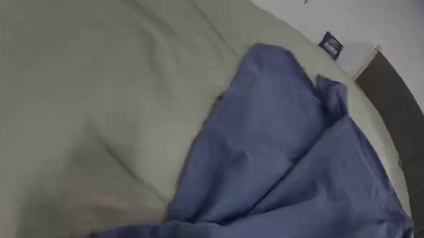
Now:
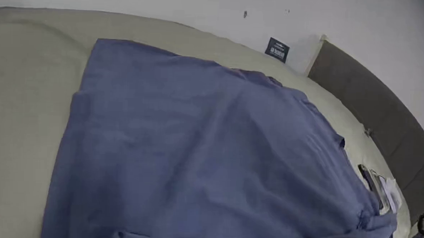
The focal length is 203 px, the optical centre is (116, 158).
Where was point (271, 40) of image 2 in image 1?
[327, 34]
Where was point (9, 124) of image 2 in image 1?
[53, 132]
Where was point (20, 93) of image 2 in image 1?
[66, 78]
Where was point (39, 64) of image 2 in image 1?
[89, 32]
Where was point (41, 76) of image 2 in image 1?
[93, 51]
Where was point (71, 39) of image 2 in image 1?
out of view
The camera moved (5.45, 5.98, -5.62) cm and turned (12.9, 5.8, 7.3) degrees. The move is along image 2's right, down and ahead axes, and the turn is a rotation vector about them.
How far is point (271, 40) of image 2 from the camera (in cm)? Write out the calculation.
Same point in image 1: (327, 34)
Lens distortion: too large to triangulate
Depth ≈ 84.5 cm
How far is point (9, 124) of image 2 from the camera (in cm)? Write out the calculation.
Same point in image 1: (53, 132)
Lens distortion: too large to triangulate
Depth ≈ 20.8 cm
